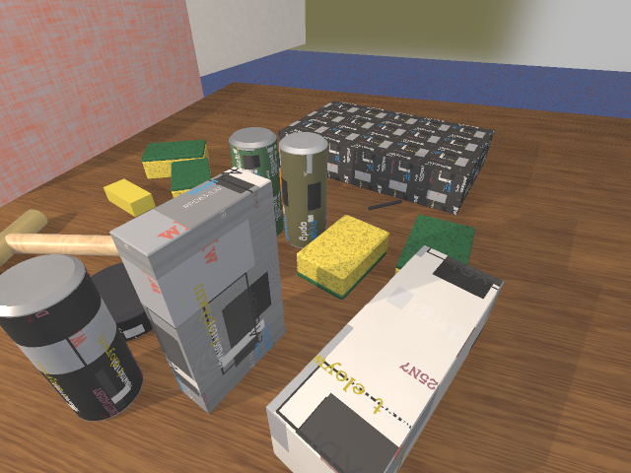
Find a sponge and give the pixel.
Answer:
(342, 255)

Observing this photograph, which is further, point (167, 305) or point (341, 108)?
point (341, 108)

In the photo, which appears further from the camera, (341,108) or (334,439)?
(341,108)

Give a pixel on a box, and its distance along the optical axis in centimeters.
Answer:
(399, 153), 52.7 centimeters

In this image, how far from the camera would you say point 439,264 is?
0.321 m

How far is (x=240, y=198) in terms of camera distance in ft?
0.738

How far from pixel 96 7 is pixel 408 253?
0.813 metres

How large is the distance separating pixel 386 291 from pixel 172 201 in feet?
0.587

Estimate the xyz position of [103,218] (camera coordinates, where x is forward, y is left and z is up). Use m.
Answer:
(0.503, 0.300, 0.026)

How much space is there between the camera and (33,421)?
0.926 ft

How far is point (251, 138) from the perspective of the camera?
1.273ft

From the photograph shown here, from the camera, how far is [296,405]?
0.220 meters

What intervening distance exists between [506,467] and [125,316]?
0.329 meters

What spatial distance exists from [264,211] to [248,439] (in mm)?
174

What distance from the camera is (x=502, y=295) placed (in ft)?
1.267

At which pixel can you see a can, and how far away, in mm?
[304,186], 389 mm

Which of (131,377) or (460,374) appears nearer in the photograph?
(131,377)

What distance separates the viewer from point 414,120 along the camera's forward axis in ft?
2.073

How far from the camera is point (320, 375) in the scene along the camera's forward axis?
236 millimetres

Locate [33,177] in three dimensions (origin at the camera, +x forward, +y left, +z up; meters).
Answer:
(0.679, 0.538, 0.112)

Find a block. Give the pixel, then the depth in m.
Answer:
[129, 197], 0.503 m
